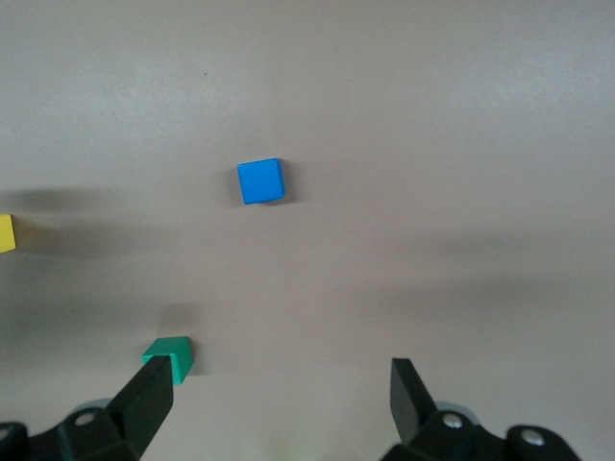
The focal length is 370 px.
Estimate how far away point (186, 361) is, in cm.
54.3
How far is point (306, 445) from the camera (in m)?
0.593
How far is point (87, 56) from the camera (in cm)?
47.3
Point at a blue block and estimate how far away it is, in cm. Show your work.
Position in the image: (261, 178)
Edge pixels: (258, 160), (266, 202)
Apparent size = √((266 - 258)² + (202 - 160)²) = 43 px
True size ≈ 5.1 cm
Distance = focal length · true size / apparent size = 370 · 5.1 / 43 = 43.9 cm
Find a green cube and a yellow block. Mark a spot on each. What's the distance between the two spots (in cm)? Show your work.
Green cube: at (176, 348), depth ≈ 52.6 cm
Yellow block: at (7, 235), depth ≈ 51.1 cm
Gap across the image ≈ 28.0 cm
Depth gap = 52.6 - 51.1 = 1.5 cm
Total distance = √(gap across the image² + depth gap²) = √(28.0² + 1.5²) = 28.0 cm
